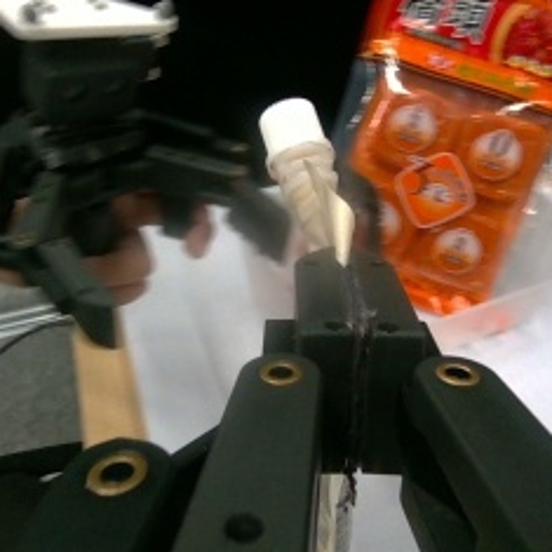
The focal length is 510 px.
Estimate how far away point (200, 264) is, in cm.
48.9
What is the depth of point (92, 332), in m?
0.17
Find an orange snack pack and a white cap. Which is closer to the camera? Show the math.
Orange snack pack: pixel (485, 92), depth ≈ 39.0 cm
White cap: pixel (290, 123), depth ≈ 12.6 cm
Compare the depths: 12.6 < 39.0
Answer: white cap
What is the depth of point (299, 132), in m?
0.12
